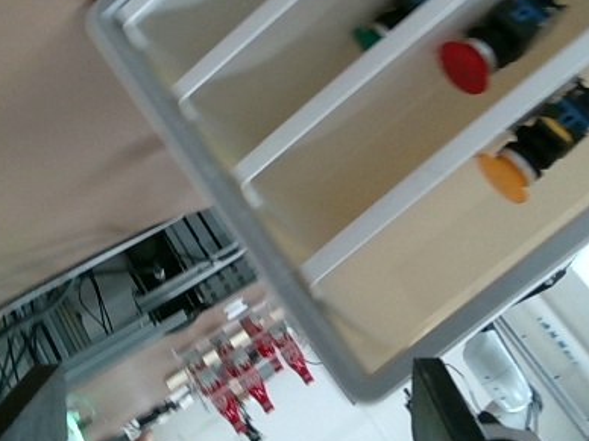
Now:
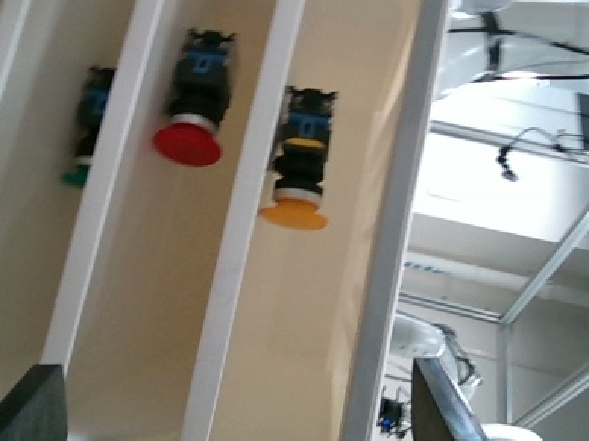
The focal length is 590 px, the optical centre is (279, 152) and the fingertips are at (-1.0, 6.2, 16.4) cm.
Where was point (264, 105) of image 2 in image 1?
[545, 77]
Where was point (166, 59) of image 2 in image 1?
out of view
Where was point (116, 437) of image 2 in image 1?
[278, 221]
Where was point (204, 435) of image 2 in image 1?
[326, 267]
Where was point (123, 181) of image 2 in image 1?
[399, 61]
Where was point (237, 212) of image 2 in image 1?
[460, 143]
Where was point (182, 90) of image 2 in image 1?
[491, 23]
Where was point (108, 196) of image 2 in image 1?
[381, 65]
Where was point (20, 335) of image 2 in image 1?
[256, 117]
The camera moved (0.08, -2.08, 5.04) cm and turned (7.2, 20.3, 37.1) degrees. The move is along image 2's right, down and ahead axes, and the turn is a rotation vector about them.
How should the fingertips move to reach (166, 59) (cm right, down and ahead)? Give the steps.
Match in image 1: out of view, so can't triangulate
Depth ~ 30.8 cm
Right of the camera = (x - centre x) * depth / focal length = (166 - 279) * 30.8 / 590 = -5.9 cm
Down from the camera = (y - centre y) * depth / focal length = (59 - 152) * 30.8 / 590 = -4.9 cm
Offset = (right, down, depth) - fingertips = (-5.9, -4.9, 30.8) - (-1.0, 6.2, 16.4) = (-4.9, -11.1, 14.4) cm
Between the fingers? no
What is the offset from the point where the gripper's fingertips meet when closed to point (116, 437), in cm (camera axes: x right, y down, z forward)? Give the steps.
Match in image 1: (278, 221)
Lens distortion: small
Corrected for the turn = (278, 221) rotated by (-7.2, -20.3, -37.1) degrees = (144, 353)
Shift in y = 353 - 437 = -84 px
Pixels from centre = 353 - 152 = 201 px
Depth = (focal length * move down - pixels from centre * move ahead) / shift = (590 * (-2.08) - 201 * 5.04) / (-84) = (-1227.2 - 1013.04) / (-84) = -2240.24 / (-84) = 26.7 cm
Right of the camera ~ -7.5 cm
Down from the camera ~ 13.0 cm
Offset = (right, down, depth) - fingertips = (-7.5, 13.0, 26.7) - (-1.0, 6.2, 16.4) = (-6.5, 6.8, 10.3) cm
Between the fingers? no
